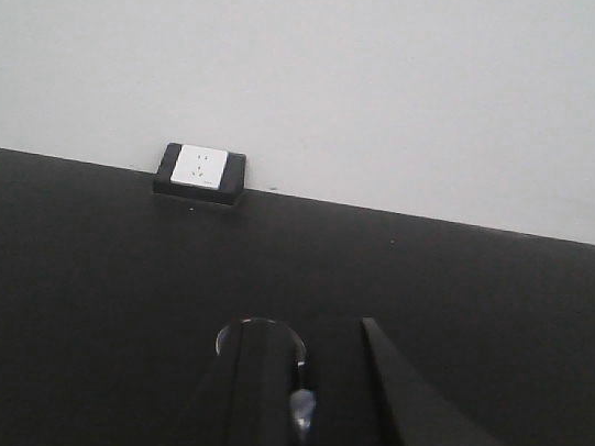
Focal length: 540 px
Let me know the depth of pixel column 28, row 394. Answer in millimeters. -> Pixel column 28, row 394 sits about 492 mm away.
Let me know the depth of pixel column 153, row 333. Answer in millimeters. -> Pixel column 153, row 333 sits about 592 mm away.
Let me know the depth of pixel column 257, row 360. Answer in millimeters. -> Pixel column 257, row 360 sits about 101 mm away.
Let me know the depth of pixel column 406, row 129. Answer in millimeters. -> Pixel column 406, row 129 sits about 931 mm away.
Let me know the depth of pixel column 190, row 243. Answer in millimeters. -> Pixel column 190, row 243 sits about 786 mm away.
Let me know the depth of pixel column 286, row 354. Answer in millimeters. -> Pixel column 286, row 354 sits about 103 mm away.
